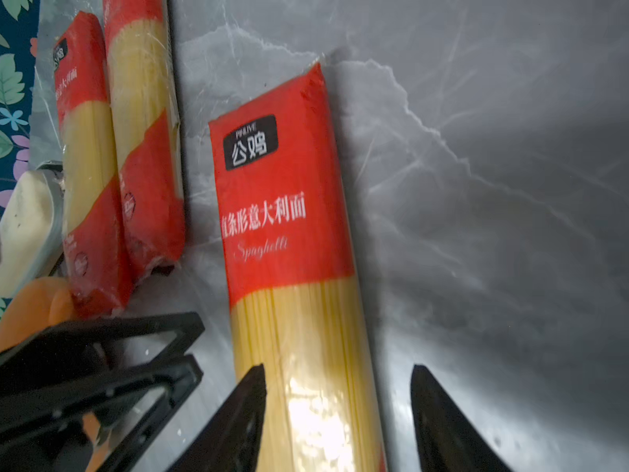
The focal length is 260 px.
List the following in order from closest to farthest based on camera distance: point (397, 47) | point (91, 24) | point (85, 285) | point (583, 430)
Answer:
point (583, 430) → point (397, 47) → point (85, 285) → point (91, 24)

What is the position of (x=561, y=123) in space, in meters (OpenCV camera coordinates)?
(0.099, -0.042, 0.096)

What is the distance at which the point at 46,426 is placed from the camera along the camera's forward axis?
109 mm

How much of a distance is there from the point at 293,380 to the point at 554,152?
14.6 centimetres

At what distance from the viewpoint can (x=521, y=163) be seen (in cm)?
10.3

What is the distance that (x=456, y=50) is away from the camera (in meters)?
0.12

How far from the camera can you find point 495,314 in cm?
10.8

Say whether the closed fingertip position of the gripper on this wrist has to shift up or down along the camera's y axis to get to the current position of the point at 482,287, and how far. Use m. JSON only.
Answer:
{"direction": "up", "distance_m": 0.026}

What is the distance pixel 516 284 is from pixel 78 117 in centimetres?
36.9

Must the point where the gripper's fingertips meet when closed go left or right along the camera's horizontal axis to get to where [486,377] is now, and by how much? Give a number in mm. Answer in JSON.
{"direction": "right", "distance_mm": 67}

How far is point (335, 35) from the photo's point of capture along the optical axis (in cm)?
15.3

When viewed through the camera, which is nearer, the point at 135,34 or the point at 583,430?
the point at 583,430

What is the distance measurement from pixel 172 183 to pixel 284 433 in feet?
0.58

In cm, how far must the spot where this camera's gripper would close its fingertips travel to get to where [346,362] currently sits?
2.7

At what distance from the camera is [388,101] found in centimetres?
13.4

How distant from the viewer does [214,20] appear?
0.21m

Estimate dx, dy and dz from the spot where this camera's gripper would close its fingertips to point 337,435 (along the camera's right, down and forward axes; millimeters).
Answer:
(4, 35, 24)

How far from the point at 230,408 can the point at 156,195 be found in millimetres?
173

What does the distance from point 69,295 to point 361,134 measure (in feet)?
0.93

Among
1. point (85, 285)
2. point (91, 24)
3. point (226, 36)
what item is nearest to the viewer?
point (226, 36)

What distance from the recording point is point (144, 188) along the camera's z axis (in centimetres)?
20.5

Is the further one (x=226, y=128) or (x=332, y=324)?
(x=226, y=128)

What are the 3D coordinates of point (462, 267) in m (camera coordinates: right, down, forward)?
(0.067, 0.013, 0.115)

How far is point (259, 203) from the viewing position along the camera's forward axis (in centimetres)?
14.3

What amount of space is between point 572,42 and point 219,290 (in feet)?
0.76

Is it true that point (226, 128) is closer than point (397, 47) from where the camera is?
No

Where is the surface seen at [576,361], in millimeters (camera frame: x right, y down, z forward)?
(100, 45, 94)
